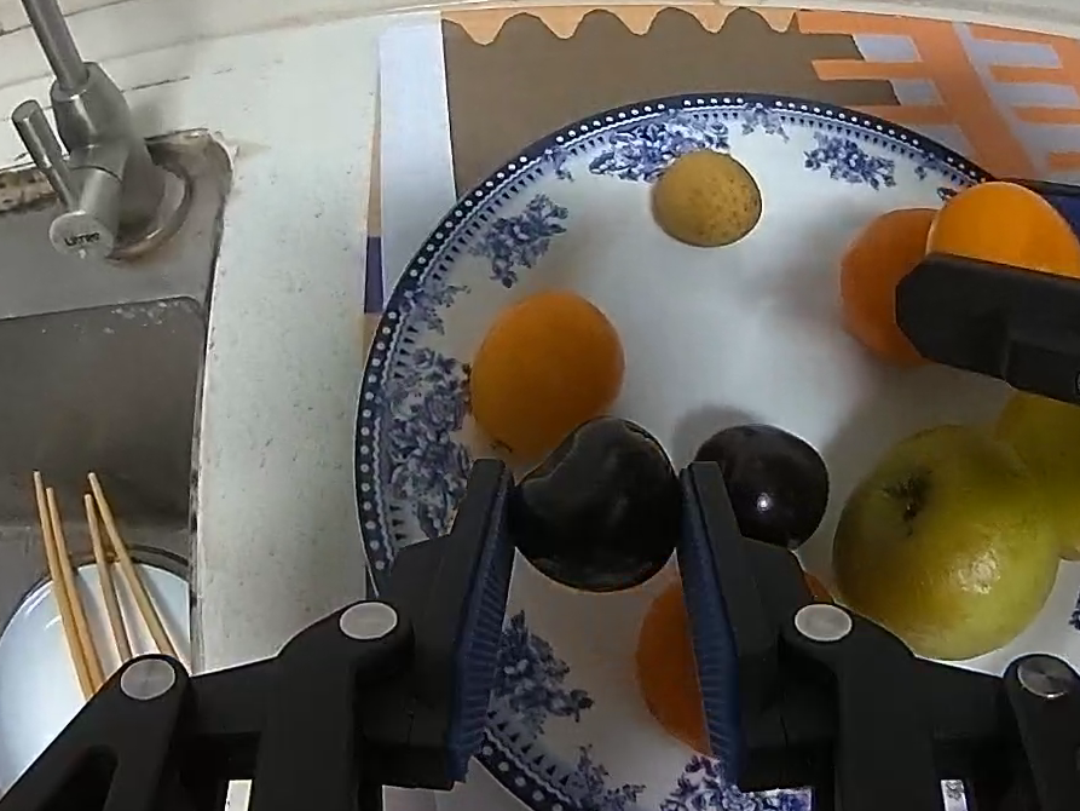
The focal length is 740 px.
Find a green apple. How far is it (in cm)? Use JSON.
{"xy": [947, 556], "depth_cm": 11.6}
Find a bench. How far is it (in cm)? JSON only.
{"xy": [290, 102], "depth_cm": 23.2}
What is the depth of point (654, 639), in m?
0.124
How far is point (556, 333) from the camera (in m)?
0.156
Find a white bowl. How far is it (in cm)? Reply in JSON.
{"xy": [24, 695], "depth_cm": 21.9}
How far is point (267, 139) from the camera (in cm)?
22.2
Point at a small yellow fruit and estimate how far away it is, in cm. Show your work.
Location: (706, 197)
Edges: (651, 198), (762, 198)
Span in the image = 762 − 651 = 111 px
Physical span ≈ 3.0 cm
Depth = focal length × physical span ÷ span in the image = 740 × 3.0 ÷ 111 = 20.0 cm
